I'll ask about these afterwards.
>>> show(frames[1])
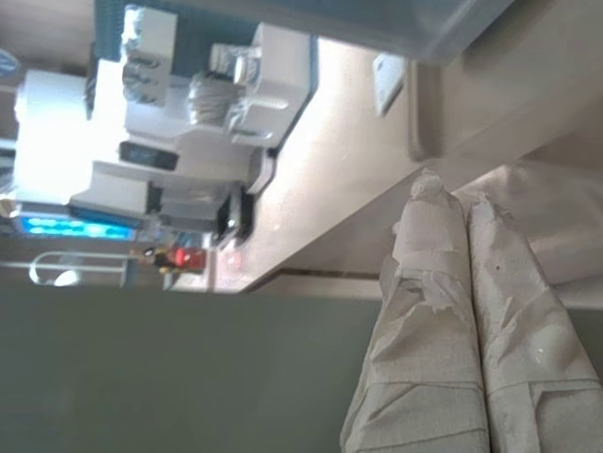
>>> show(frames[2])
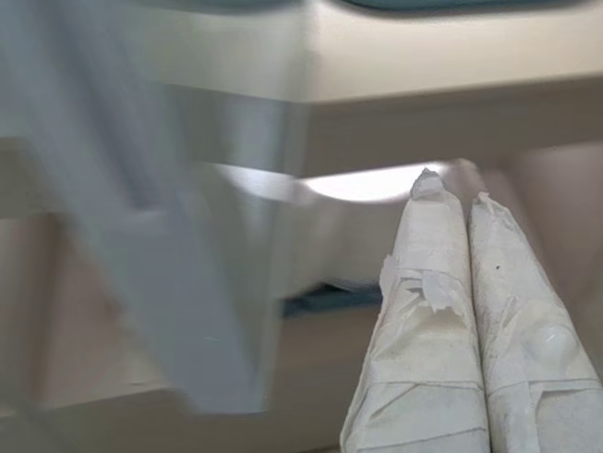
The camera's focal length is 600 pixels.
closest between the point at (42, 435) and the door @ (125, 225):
the door @ (125, 225)
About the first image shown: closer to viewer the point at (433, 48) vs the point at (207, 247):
the point at (433, 48)
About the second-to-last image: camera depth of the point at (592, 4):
0.4 m
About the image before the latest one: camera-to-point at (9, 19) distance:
1.8 m
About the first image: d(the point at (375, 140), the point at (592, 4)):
0.4 m
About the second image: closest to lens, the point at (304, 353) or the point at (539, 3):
the point at (539, 3)
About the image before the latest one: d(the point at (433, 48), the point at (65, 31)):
1.4 m
